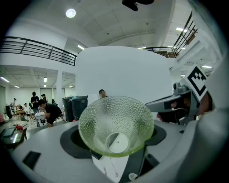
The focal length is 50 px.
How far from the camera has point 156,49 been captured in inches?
93.86

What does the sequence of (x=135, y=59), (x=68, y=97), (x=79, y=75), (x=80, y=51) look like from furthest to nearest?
(x=80, y=51) → (x=79, y=75) → (x=68, y=97) → (x=135, y=59)

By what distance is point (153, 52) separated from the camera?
2.397 metres

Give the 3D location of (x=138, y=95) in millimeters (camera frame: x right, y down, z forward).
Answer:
(654, 96, 1404)

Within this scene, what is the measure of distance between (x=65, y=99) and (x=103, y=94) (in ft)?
5.094

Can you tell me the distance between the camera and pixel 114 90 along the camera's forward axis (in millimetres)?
1666

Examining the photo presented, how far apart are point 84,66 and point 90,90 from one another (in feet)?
3.956

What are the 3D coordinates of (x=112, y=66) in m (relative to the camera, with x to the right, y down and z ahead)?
(-0.060, -0.861, 1.666)

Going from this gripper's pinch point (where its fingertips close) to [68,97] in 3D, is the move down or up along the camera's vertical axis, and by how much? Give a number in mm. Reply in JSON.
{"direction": "down", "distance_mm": 163}

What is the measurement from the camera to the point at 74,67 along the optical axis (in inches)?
97.39

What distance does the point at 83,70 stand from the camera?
87.60 inches

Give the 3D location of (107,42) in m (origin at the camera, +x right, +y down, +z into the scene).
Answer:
(-0.731, -4.807, 4.130)

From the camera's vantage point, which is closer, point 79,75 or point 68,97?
point 68,97

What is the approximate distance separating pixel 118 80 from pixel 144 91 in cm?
80.4

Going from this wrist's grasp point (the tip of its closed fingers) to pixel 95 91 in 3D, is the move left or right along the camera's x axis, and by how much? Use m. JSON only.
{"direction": "left", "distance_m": 0.733}

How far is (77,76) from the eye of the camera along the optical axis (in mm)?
2422

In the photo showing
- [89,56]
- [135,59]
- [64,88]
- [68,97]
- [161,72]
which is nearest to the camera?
[161,72]

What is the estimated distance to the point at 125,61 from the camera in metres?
1.505

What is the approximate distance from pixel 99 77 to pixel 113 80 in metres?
0.575

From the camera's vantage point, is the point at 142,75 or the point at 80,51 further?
the point at 80,51

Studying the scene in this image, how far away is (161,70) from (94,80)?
7.248 feet

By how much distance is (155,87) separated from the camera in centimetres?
122.4

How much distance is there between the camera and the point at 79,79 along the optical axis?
234.4 cm

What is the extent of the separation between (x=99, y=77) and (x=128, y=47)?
4.739ft

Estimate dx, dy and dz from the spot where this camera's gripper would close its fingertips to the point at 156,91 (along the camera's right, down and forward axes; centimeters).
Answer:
(108.5, -7.5, 111.2)

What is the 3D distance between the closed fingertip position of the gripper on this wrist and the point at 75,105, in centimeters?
166.2
